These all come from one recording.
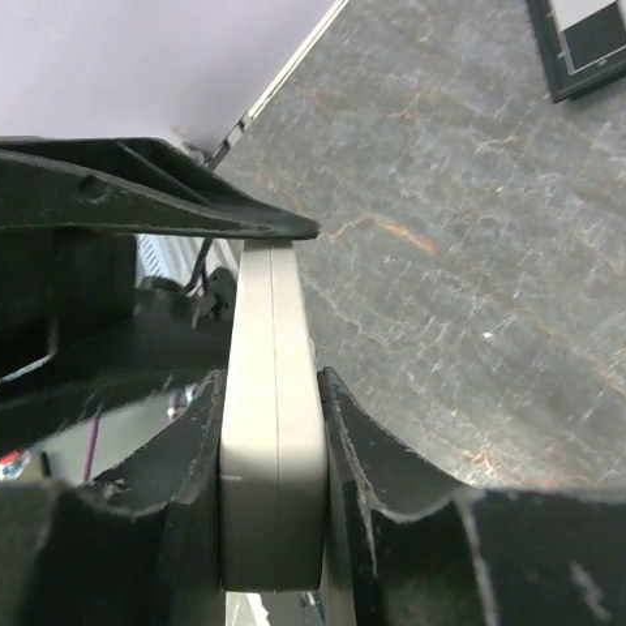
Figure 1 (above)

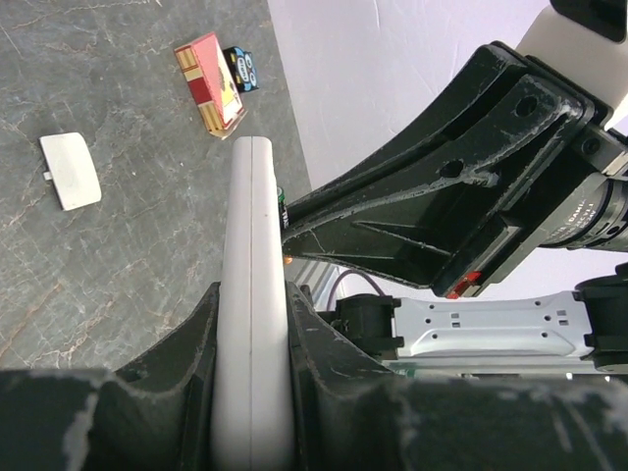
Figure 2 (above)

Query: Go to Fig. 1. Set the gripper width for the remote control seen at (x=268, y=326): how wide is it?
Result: 1.9 centimetres
